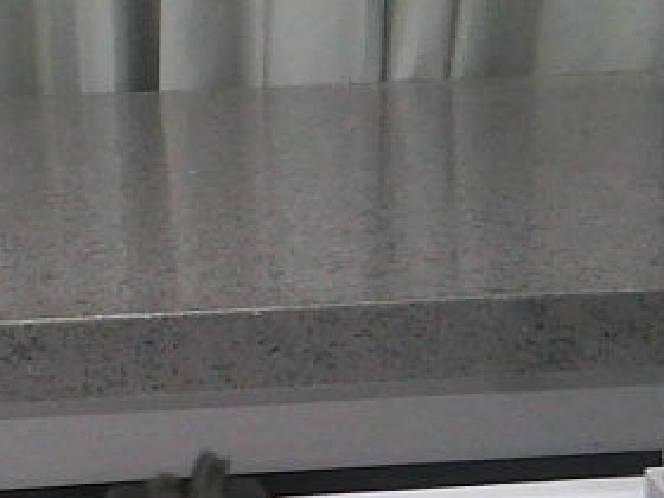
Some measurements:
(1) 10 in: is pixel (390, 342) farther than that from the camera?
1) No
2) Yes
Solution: 2
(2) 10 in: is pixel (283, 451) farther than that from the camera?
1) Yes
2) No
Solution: 1
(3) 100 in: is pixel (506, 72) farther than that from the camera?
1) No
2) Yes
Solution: 1
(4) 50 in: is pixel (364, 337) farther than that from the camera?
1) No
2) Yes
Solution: 1
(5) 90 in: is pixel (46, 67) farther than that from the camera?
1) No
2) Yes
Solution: 1
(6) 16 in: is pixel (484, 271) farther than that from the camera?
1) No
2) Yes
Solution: 2
